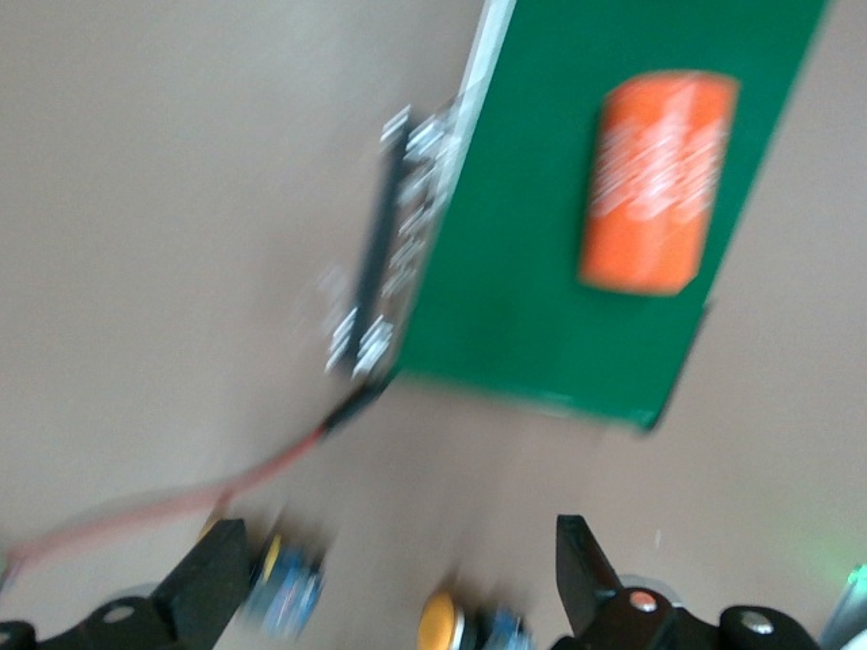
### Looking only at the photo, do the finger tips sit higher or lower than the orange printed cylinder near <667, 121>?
Lower.

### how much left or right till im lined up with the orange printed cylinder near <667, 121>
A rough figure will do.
Right by 11 cm.

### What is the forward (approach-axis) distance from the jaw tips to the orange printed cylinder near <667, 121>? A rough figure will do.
7 cm.

